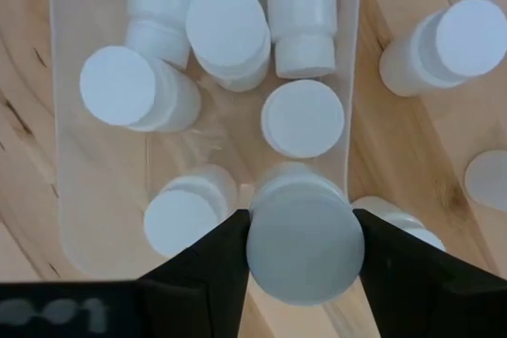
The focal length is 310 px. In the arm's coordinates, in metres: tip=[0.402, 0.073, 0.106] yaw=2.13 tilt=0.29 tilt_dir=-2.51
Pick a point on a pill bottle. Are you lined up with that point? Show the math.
Pill bottle: pixel (303, 239)
Where the gripper would land: (305, 224)
Gap right in the image ≈ -0.001 m
Gap up in the image ≈ 0.001 m
Image right, in the arm's axes = (cos(yaw), sin(yaw)) = (cos(2.13), sin(2.13)) = (-0.531, 0.848)
Image up, in the arm's axes = (-sin(yaw), cos(yaw)) = (-0.848, -0.531)
Move = gap right · image right + gap up · image up = -0.001 · (-0.531, 0.848) + 0.001 · (-0.848, -0.531) = (0.000, -0.001) m
New position = tip + move = (0.402, 0.073) + (0.000, -0.001) = (0.402, 0.072) m
Length of the move = √(0.000² + (-0.001)²) = 0.001 m
Lined up (within 0.02 m)? 0.001 < 0.02, so yes
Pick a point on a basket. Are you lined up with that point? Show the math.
Basket: pixel (60, 168)
Where the gripper would land: (305, 224)
Gap right in the image ≈ -0.167 m
Gap up in the image ≈ 0.015 m
Image right, in the arm's axes = (cos(yaw), sin(yaw)) = (cos(2.13), sin(2.13)) = (-0.531, 0.848)
Image up, in the arm's axes = (-sin(yaw), cos(yaw)) = (-0.848, -0.531)
Move = gap right · image right + gap up · image up = -0.167 · (-0.531, 0.848) + 0.015 · (-0.848, -0.531) = (0.076, -0.150) m
New position = tip + move = (0.402, 0.073) + (0.076, -0.150) = (0.478, -0.077) m
Length of the move = √(0.076² + (-0.150)²) = 0.168 m
Lined up (within 0.02 m)? 0.168 ≥ 0.02, so no
